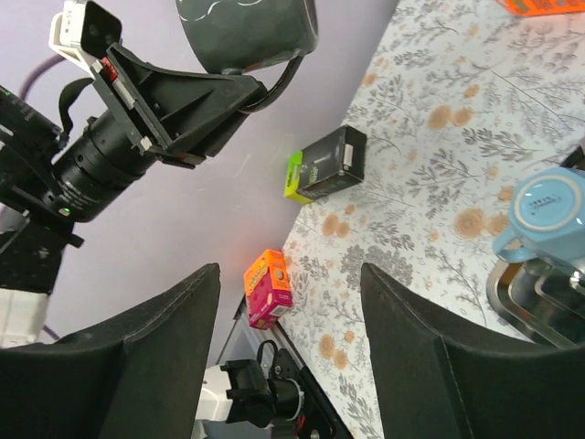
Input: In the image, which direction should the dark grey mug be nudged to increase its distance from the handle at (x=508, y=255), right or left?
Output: left
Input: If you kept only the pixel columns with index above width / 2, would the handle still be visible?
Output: yes
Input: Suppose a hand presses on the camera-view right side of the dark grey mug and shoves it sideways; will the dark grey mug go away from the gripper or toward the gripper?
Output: away from the gripper
